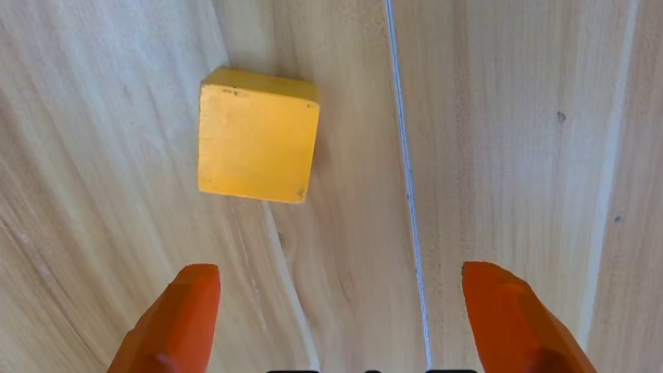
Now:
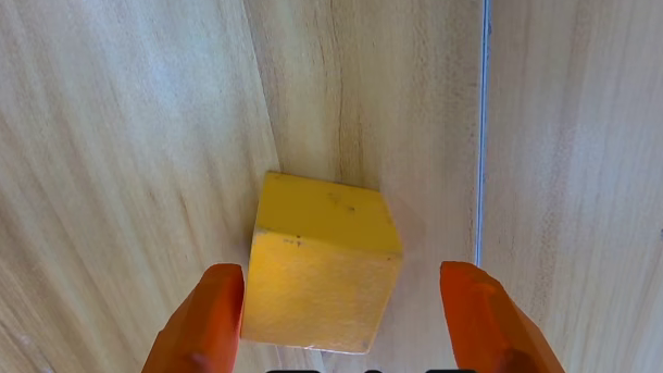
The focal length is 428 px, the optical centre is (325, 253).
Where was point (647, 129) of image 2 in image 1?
[528, 19]
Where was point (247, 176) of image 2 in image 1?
[203, 72]
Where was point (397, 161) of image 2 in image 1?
[324, 54]
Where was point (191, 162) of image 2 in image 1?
[157, 61]
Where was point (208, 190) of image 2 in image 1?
[172, 86]
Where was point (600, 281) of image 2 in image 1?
[515, 165]
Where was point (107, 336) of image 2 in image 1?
[94, 233]
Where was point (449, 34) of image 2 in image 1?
out of view
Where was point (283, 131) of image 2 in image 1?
[228, 30]
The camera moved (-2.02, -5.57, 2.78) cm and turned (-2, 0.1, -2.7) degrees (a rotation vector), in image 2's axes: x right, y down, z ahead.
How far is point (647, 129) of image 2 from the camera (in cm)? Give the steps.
Match in image 1: (528, 19)
Lens distortion: small
Without the rotation = (528, 19) rotated by (2, -0.1, 2.7) degrees = (542, 10)
Disparity in y = 10 - 129 = -119 px
Pixels from centre = 10 - 253 = -243 px
Depth = (focal length × move down - pixels from centre × move ahead) / disparity = (428 × (-5.57) - (-243) × 2.78) / (-119) = (-2383.96 - (-675.54)) / (-119) = -1708.42 / (-119) = 14.4 cm
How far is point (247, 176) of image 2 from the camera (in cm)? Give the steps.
Match in image 1: (203, 72)
Lens distortion: small
Without the rotation = (203, 72) rotated by (2, -0.1, 2.7) degrees = (209, 48)
Disparity in y = 48 - 176 = -128 px
Pixels from centre = 48 - 253 = -205 px
Depth = (focal length × move down - pixels from centre × move ahead) / disparity = (428 × (-5.57) - (-205) × 2.78) / (-128) = (-2383.96 - (-569.9)) / (-128) = -1814.06 / (-128) = 14.2 cm
